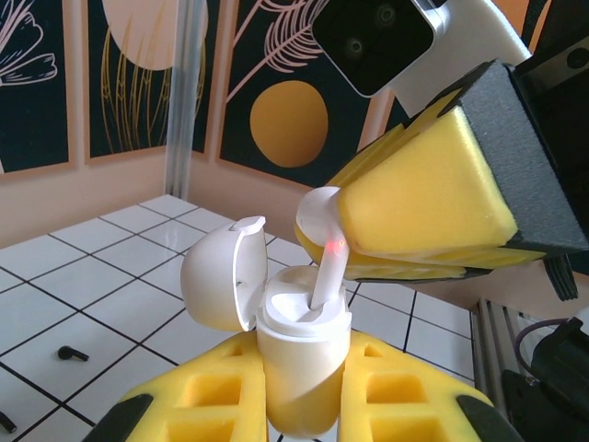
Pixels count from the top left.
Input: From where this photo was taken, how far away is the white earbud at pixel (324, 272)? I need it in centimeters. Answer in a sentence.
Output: It's about 8.4 cm away.
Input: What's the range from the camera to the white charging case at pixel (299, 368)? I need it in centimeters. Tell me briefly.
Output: 7.2 cm or so.
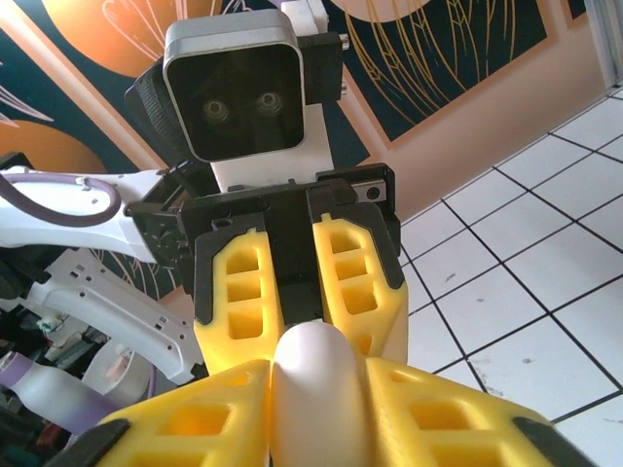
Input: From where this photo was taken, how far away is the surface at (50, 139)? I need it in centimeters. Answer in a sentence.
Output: It's about 64.5 cm away.
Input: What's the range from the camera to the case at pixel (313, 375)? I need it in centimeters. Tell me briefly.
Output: 7.9 cm or so.
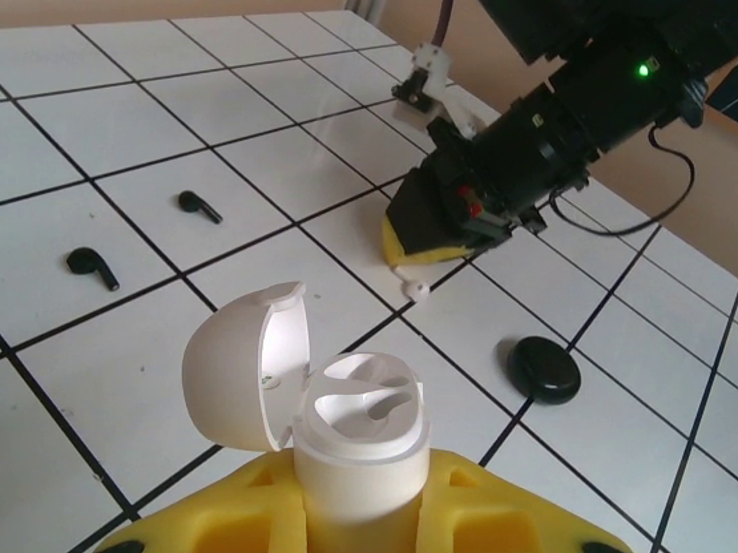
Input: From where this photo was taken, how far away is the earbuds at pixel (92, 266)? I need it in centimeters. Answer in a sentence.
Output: It's about 28.9 cm away.
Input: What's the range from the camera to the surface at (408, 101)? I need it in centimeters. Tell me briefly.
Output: 36.2 cm or so.
